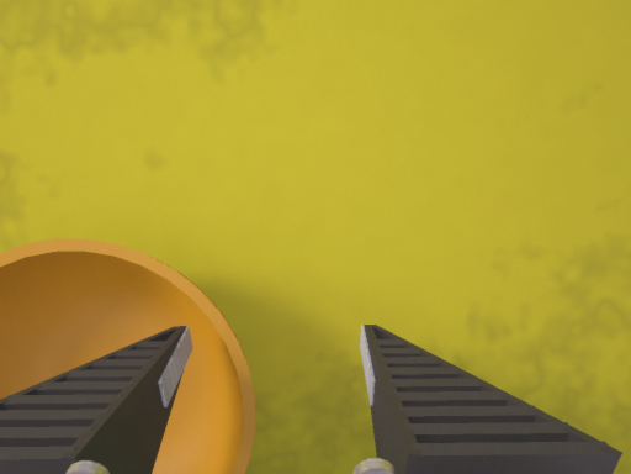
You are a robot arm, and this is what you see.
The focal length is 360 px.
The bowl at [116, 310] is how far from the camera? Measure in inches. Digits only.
4.3

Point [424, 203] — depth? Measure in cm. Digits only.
11.0

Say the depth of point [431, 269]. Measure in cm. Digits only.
11.2

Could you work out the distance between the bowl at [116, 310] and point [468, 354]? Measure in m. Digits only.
0.109

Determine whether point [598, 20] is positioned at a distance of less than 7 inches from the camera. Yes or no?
Yes

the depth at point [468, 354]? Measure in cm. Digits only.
11.4

